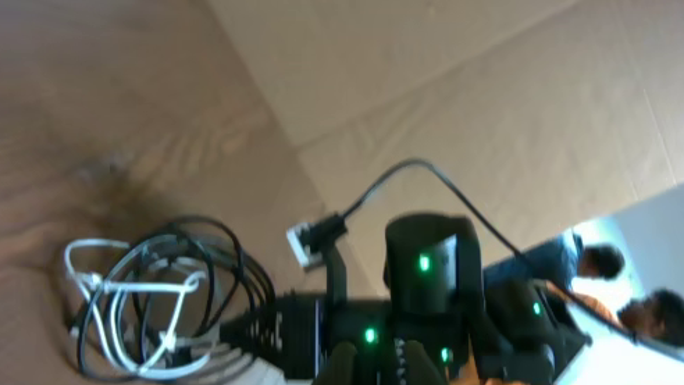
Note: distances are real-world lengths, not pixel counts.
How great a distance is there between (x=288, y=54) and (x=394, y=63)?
0.669ft

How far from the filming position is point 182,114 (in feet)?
2.022

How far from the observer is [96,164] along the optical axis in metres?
0.438

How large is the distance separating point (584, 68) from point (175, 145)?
2.324 ft

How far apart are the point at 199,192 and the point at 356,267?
47.4 cm

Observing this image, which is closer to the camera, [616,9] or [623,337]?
[623,337]

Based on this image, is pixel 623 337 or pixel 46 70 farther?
pixel 46 70

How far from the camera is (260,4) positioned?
87.0 cm

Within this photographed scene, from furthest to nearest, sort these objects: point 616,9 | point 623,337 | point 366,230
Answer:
point 366,230, point 616,9, point 623,337

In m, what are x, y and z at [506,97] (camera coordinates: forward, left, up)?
(0.839, -0.313, 0.179)

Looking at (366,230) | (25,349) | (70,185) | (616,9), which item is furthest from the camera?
(366,230)

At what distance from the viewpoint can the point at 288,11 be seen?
865mm

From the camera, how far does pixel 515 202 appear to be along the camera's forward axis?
89.8cm

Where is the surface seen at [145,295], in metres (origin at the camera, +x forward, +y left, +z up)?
(0.406, 0.170, -0.090)

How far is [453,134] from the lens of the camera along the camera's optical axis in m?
0.877

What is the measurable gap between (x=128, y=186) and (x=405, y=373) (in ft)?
1.455

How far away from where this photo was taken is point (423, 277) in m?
0.321

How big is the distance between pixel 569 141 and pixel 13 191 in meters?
0.847

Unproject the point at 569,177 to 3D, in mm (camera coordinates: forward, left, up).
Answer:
(866, -454, 31)

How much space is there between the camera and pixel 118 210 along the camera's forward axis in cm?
43.6

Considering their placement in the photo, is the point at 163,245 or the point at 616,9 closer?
the point at 163,245

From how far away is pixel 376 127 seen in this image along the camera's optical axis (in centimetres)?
89.9

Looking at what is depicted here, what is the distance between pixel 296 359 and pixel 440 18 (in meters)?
0.680
